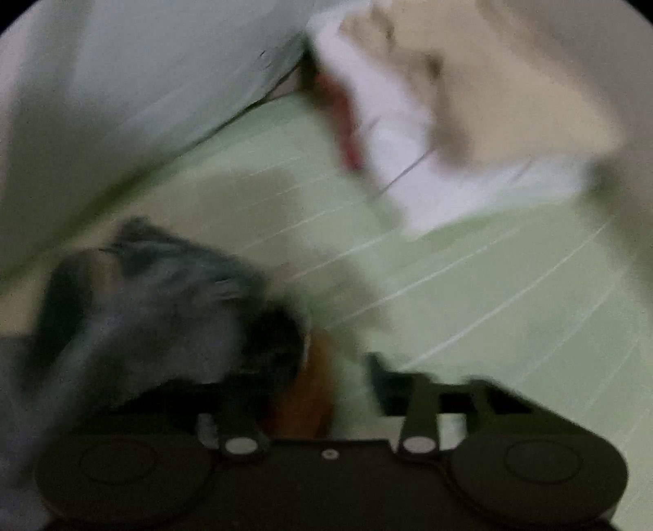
Query: Say which is nearer to the lens: the bed sheet at column 469, row 294 or the spot at pixel column 136, row 181.
1. the bed sheet at column 469, row 294 2. the spot at pixel column 136, row 181
Result: 1. the bed sheet at column 469, row 294
Query: How far back from the lens is the spot at pixel column 325, row 422?
1. 75.1 centimetres 2. 26.9 centimetres 3. 45.0 centimetres 4. 16.1 centimetres
Result: 4. 16.1 centimetres
Query: is the spot at pixel column 204, row 195 nearer to camera compared to the spot at pixel column 528, row 315
1. No 2. Yes
Result: 1. No
Query: Report the depth value at the spot at pixel column 501, row 163.
1. 85.4 centimetres 2. 17.0 centimetres 3. 49.9 centimetres 4. 29.1 centimetres
Result: 2. 17.0 centimetres
